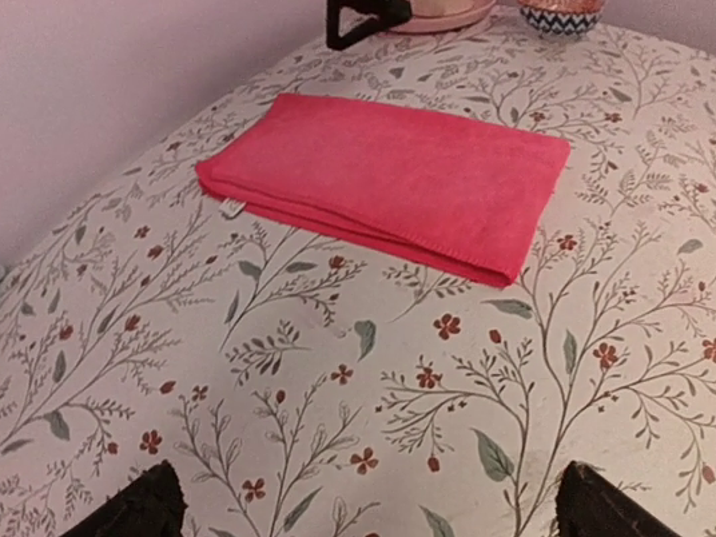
Query: Say how far the tool tip is from the white tag. (Unit: inches) Use a full sentence.
Result: The Euclidean distance from the gripper fingertips to the white tag is 12.9 inches.
Query: The pink towel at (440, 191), left or right of the fingertips, and how much (inches)? Use a full sentence.
Result: I need to move sideways to line up with the pink towel, and the move is 2.0 inches right.
Query: Tell me the along-axis distance from the gripper's tips to the pink towel. (Unit: inches) Use a full sentence.
Result: To be level with the pink towel, the gripper must still advance 10.3 inches.
